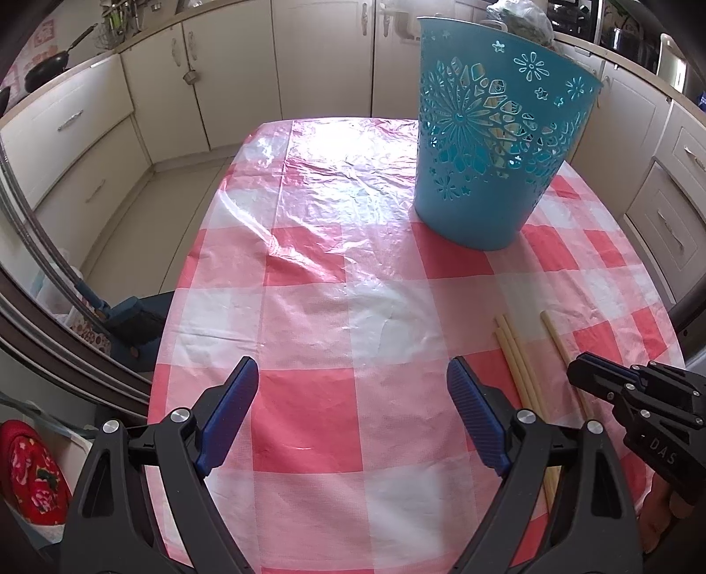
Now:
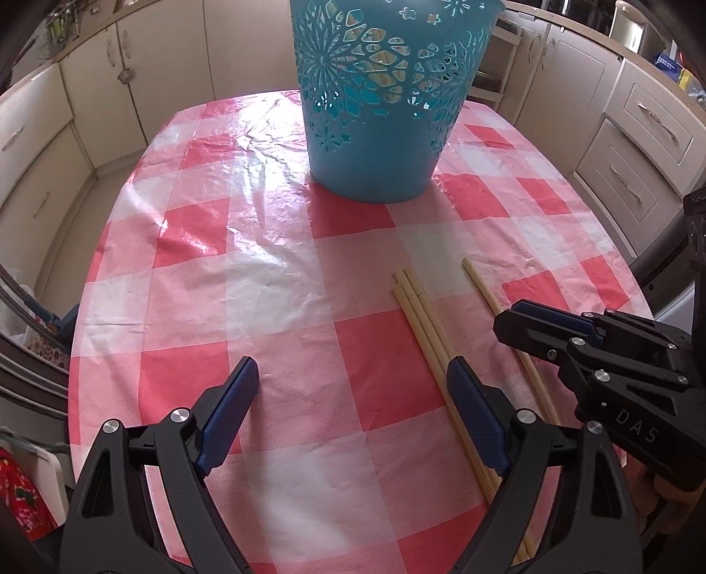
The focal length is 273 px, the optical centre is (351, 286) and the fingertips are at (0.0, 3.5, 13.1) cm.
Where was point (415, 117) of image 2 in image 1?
[527, 182]
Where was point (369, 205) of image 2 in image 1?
[470, 250]
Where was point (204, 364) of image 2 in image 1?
[330, 390]
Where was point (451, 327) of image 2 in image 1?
[537, 367]
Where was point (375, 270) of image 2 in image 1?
[480, 314]
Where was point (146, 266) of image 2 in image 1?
[255, 282]
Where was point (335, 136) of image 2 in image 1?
[455, 187]
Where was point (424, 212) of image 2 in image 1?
[514, 261]
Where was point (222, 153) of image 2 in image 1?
[324, 176]
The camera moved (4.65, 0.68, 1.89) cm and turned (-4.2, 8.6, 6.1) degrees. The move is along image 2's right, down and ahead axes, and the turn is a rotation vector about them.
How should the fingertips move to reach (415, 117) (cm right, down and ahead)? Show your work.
In image 1: (527, 182)
Lens distortion: too large to triangulate
Depth ~ 12.6 cm
Right of the camera ~ 3.6 cm
Down from the camera ~ -9.3 cm
From the fingertips = (right, down, depth) - fingertips = (3.6, -9.3, 12.6) - (0.0, 3.5, 13.1) = (3.6, -12.8, -0.5) cm
Between the fingers? no
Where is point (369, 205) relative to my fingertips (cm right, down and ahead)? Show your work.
In image 1: (470, 250)
Lens distortion: too large to triangulate
Depth ~ 18.6 cm
Right of the camera ~ 1.3 cm
Down from the camera ~ -5.8 cm
From the fingertips = (right, down, depth) - fingertips = (1.3, -5.8, 18.6) - (0.0, 3.5, 13.1) = (1.3, -9.3, 5.5) cm
Between the fingers? no
